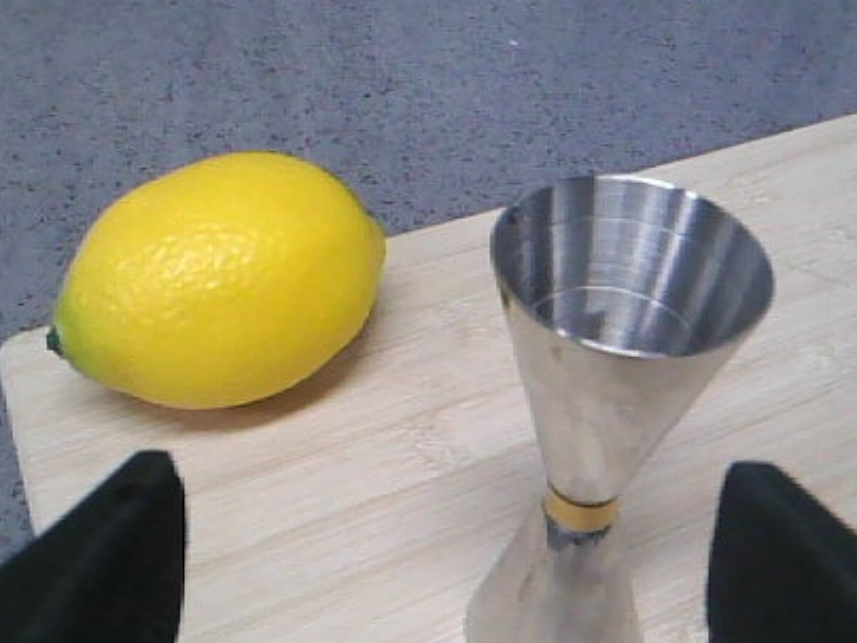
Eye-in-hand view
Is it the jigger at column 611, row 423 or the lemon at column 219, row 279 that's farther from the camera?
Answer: lemon
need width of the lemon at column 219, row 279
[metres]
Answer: 0.076
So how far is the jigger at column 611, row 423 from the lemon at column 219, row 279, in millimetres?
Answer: 121
